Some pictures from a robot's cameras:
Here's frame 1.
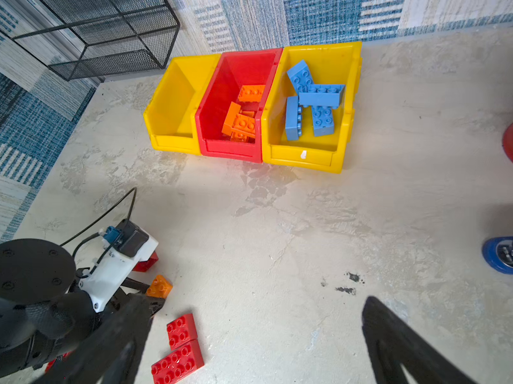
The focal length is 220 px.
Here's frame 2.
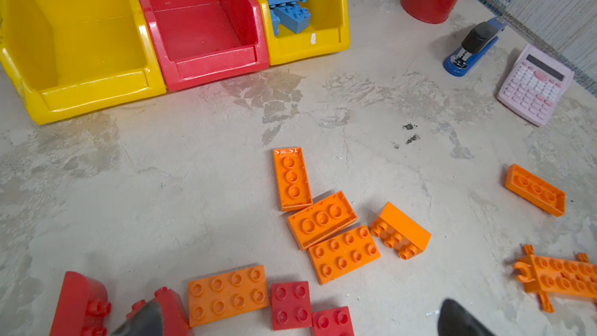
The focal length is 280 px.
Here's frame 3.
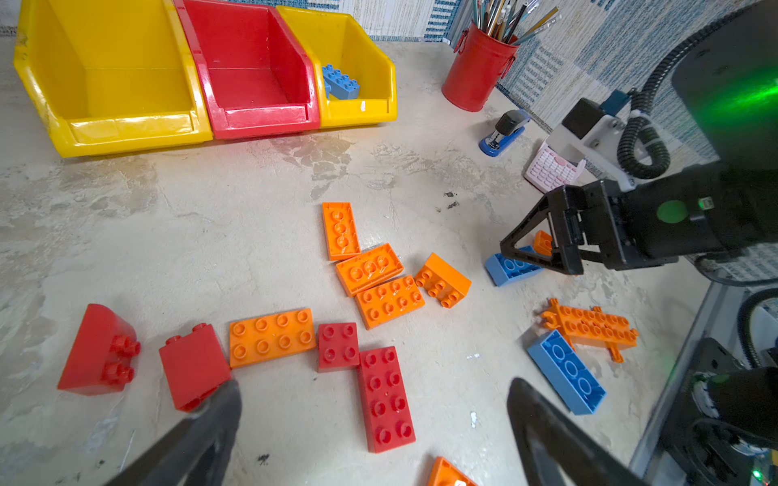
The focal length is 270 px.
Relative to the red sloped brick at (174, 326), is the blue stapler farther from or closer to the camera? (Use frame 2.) farther
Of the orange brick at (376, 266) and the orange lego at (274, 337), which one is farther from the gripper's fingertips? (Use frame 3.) orange brick
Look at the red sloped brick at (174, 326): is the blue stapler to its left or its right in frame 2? right
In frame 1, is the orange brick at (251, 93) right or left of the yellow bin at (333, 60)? left
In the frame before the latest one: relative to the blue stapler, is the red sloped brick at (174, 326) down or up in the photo down
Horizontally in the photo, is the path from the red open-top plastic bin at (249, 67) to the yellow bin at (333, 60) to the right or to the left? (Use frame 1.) right
